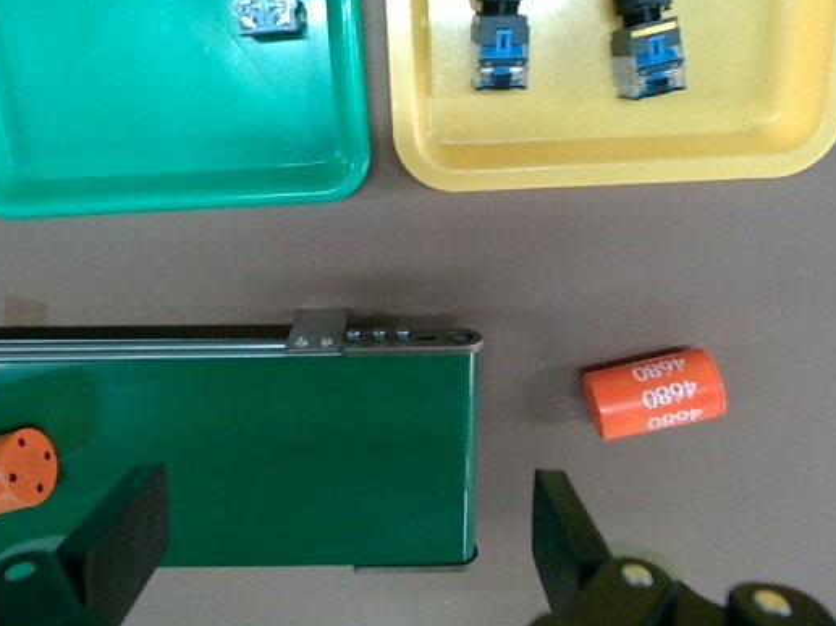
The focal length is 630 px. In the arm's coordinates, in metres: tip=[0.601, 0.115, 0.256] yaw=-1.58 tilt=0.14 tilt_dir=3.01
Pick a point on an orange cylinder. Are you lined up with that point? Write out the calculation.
Orange cylinder: at (7, 473)
Where the gripper would land: (382, 248)
Gap right in the image ≈ -0.213 m
Gap up in the image ≈ -0.107 m
Image right, in the arm's axes = (cos(yaw), sin(yaw)) = (cos(-1.58), sin(-1.58)) = (-0.009, -1.000)
Image up, in the arm's axes = (-sin(yaw), cos(yaw)) = (1.000, -0.009)
Move = gap right * image right + gap up * image up = -0.213 * (-0.009, -1.000) + (-0.107) * (1.000, -0.009) = (-0.105, 0.214) m
Goal = tip + move = (0.601, 0.115) + (-0.105, 0.214) = (0.496, 0.329) m
Length of the move = sqrt((-0.105)^2 + 0.214^2) = 0.238 m
Lined up (within 0.02 m)? 0.238 >= 0.02, so no
